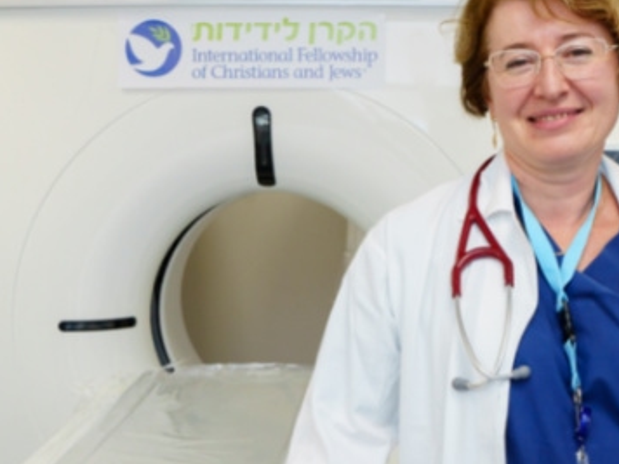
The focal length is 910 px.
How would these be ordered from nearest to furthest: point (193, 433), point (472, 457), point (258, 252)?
point (472, 457)
point (193, 433)
point (258, 252)

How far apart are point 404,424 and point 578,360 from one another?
182 mm

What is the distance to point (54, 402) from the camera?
184 centimetres

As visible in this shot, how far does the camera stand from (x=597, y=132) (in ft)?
2.88

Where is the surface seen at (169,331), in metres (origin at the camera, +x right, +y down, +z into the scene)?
(-0.34, 0.24, 2.25)

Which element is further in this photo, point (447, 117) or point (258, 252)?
point (258, 252)

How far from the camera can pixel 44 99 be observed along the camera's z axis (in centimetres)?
178

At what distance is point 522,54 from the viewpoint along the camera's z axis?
883 mm

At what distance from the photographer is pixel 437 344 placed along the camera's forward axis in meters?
0.88

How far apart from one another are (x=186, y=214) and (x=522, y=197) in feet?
3.37

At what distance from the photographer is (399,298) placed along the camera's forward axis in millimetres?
897

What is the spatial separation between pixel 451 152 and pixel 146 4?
25.1 inches

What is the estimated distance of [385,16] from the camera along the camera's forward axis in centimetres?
171

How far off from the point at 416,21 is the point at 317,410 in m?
1.02

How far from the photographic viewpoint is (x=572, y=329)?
865 millimetres

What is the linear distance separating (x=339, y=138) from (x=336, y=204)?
0.14 metres

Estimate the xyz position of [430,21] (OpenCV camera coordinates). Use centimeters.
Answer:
(23, -40, 171)

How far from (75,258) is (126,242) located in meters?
0.10

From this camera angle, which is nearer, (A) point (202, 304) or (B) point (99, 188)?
(B) point (99, 188)

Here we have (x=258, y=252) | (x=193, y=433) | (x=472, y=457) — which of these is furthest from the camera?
(x=258, y=252)

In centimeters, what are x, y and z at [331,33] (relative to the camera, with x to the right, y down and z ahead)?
(4, -37, 172)

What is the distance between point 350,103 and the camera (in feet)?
5.68
